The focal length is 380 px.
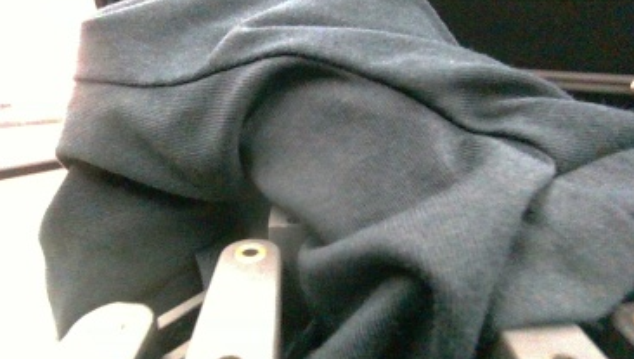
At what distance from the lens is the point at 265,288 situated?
0.227 feet

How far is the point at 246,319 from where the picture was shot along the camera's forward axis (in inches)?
2.43

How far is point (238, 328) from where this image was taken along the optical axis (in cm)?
6.0

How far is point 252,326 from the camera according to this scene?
6.0 centimetres

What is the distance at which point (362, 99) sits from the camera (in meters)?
0.079

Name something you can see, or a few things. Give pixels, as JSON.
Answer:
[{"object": "dark cloth", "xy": [333, 160]}]
